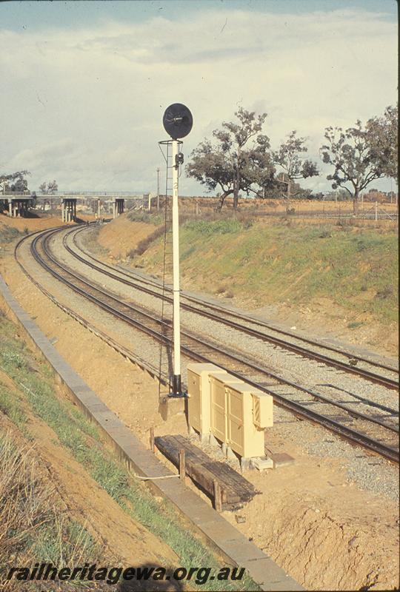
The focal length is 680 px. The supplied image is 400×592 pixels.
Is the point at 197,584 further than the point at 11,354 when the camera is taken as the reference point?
No

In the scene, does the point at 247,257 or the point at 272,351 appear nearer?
the point at 272,351

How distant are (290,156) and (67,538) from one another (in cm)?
6144

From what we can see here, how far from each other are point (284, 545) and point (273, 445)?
3152mm

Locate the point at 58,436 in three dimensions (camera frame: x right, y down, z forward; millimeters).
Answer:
(-2694, 2666, 12859)

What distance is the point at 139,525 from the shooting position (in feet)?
31.5

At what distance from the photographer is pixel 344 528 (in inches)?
346

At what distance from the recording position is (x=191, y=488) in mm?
12094

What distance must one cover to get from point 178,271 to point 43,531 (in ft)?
25.0

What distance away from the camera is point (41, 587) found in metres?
7.05

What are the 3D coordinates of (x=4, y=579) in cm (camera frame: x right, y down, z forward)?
(-202, 293, 700)

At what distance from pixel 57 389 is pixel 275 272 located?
15.8 meters

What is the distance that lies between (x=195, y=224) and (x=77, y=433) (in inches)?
1497

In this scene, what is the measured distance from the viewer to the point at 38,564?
729cm

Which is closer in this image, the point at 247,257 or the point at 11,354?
the point at 11,354

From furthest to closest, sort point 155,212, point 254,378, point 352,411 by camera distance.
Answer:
point 155,212 → point 254,378 → point 352,411

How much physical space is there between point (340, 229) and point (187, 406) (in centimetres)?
2098

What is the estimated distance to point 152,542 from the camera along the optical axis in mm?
8953

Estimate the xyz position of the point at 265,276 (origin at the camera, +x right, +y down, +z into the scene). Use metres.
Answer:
(3.17, -0.95, 32.72)

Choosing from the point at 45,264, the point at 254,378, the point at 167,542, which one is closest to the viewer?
the point at 167,542

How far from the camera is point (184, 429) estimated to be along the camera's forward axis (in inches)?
580

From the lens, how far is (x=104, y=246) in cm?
6391

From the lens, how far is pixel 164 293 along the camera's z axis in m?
34.7
